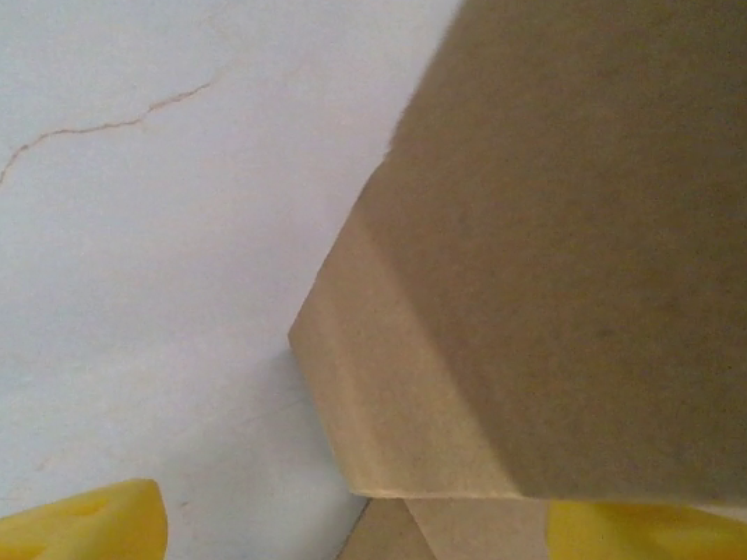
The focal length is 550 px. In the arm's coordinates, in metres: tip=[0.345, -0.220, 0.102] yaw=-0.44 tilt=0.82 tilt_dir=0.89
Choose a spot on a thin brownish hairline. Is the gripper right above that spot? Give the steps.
Thin brownish hairline: pixel (81, 129)
Spot straight below the gripper: (290, 502)
Error right in the image ≈ -0.076 m
Error up in the image ≈ 0.122 m
Image right, in the arm's axes = (cos(yaw), sin(yaw)) = (cos(-0.44), sin(-0.44)) = (0.905, -0.426)
Image up, in the arm's axes = (-sin(yaw), cos(yaw)) = (0.426, 0.905)
Move = error right × image right + error up × image up = -0.076 × (0.905, -0.426) + 0.122 × (0.426, 0.905) = (-0.017, 0.143) m
Target = tip + move = (0.345, -0.220) + (-0.017, 0.143) = (0.328, -0.077) m
Distance to move = √((-0.017)² + 0.143²) = 0.144 m
Lined up (within 0.02 m)? 0.144 ≥ 0.02, so no
